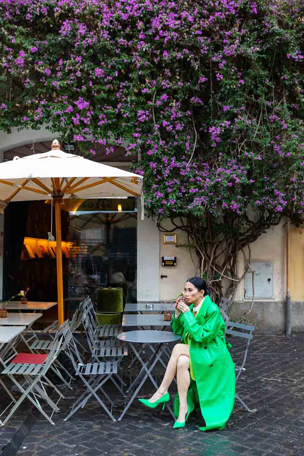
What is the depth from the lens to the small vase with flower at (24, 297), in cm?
722.3
